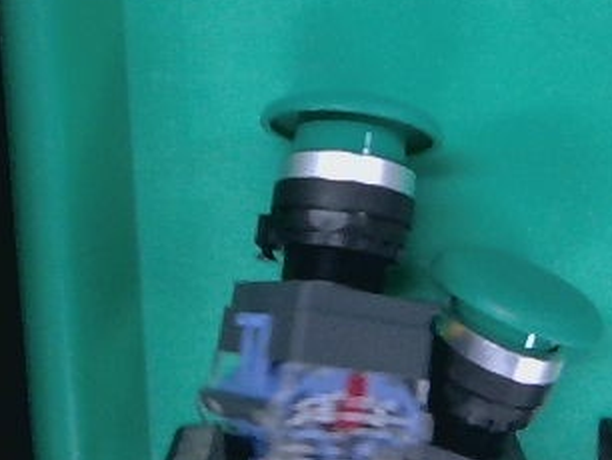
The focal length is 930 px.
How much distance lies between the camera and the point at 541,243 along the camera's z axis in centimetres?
22.0

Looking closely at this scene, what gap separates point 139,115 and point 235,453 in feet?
0.26

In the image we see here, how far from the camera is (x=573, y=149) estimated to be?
214 millimetres

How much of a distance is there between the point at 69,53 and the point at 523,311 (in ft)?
0.36

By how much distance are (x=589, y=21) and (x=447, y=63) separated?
34 mm

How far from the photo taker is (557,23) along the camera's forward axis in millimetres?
206

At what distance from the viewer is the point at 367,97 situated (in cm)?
19.7

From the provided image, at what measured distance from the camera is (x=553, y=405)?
0.23 m

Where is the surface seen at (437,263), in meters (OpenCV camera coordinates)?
(0.030, 0.008, 0.215)

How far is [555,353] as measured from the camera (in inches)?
7.95

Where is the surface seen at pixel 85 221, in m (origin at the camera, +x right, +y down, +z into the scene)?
(-0.047, -0.002, 0.200)

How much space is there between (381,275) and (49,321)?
0.07 meters

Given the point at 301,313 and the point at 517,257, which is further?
the point at 517,257

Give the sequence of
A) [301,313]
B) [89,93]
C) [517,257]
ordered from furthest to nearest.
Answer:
[517,257] > [89,93] > [301,313]

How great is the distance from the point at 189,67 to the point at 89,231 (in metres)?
0.04

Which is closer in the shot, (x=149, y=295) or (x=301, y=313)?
(x=301, y=313)

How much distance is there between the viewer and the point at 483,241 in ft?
0.72

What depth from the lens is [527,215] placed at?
0.22 metres

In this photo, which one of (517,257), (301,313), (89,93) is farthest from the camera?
(517,257)

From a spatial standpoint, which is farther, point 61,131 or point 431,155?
point 431,155

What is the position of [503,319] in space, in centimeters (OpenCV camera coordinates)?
(4.1, 1.9, 19.7)

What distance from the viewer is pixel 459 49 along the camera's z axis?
0.681ft

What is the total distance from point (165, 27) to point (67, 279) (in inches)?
2.32
